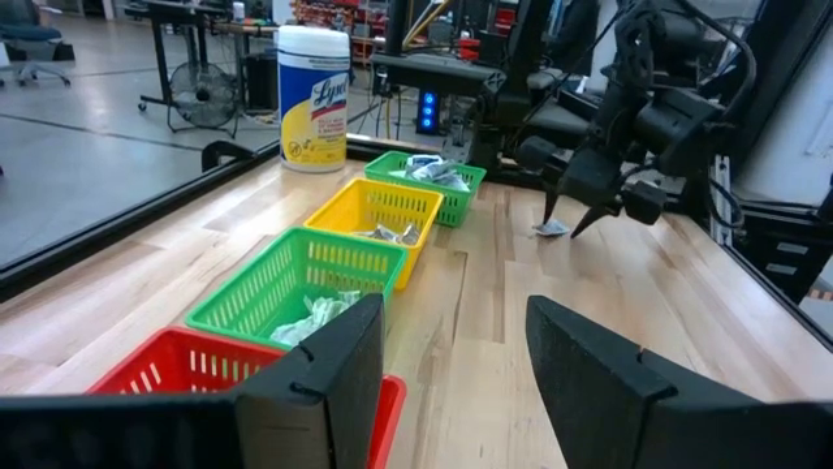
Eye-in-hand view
### How far is the yellow plastic tray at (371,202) from the end of the gripper fingers? Answer in mm.
438 mm

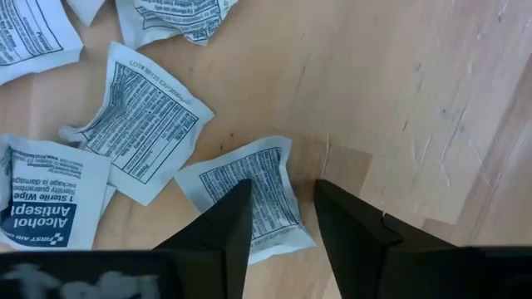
### How far is the white printed packet at (143,129) from the end of the gripper fingers? Answer in mm.
62 mm

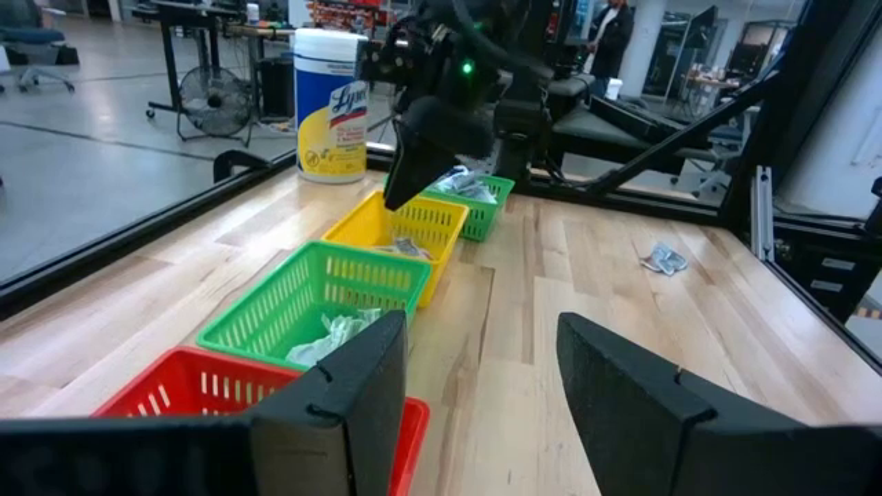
### How far is the yellow plastic tray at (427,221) from the end of the gripper fingers? Answer in mm.
426 mm

